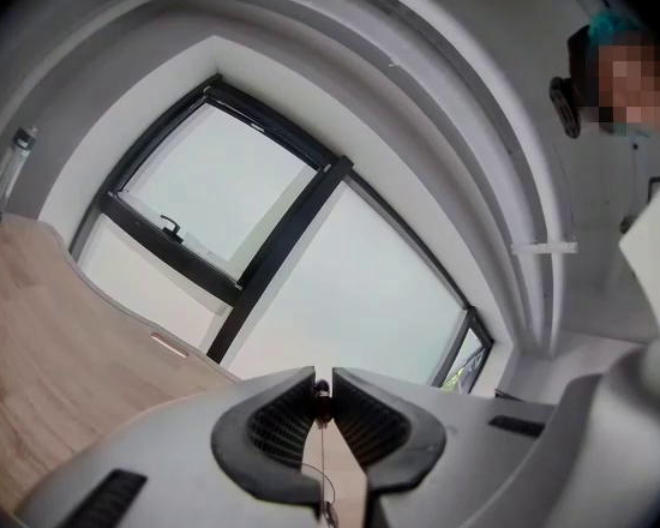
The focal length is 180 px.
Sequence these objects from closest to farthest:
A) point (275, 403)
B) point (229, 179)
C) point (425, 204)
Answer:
point (275, 403) → point (229, 179) → point (425, 204)

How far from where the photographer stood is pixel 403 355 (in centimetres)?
120.5

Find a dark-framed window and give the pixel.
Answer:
(220, 175)

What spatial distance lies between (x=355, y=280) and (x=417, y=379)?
106.9 centimetres

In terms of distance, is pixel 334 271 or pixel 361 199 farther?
pixel 361 199

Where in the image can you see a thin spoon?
[329, 515]

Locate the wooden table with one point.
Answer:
[23, 333]

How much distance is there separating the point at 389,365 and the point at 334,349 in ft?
1.60

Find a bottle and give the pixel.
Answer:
[6, 173]

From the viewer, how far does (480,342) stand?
175.7 centimetres

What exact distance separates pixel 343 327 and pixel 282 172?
3.044ft

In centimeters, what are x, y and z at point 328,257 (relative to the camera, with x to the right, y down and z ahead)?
(-1.0, -3.7, 99.4)

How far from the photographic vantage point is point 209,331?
2.349ft

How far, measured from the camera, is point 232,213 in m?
0.81

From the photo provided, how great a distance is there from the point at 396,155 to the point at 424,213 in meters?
0.38

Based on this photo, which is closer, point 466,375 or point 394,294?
point 394,294

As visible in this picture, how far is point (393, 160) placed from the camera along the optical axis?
80.0 cm

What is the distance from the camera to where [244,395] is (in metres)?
0.06

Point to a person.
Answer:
[627,82]

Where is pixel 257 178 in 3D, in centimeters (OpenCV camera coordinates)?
(-36.5, -44.5, 84.9)

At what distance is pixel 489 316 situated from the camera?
4.626 ft

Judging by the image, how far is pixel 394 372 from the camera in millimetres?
1169
